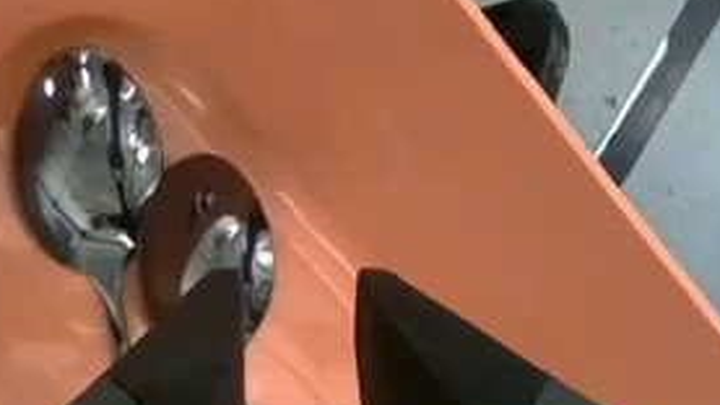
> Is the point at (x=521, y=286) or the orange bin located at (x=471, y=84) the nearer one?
the orange bin located at (x=471, y=84)
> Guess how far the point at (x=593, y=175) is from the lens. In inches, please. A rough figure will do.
7 inches
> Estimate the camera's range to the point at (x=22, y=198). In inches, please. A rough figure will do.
9 inches
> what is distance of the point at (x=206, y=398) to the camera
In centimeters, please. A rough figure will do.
7 centimeters
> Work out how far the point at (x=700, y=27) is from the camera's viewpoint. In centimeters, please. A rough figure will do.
150 centimeters
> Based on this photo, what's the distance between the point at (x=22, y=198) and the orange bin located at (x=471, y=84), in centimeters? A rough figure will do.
13 centimeters
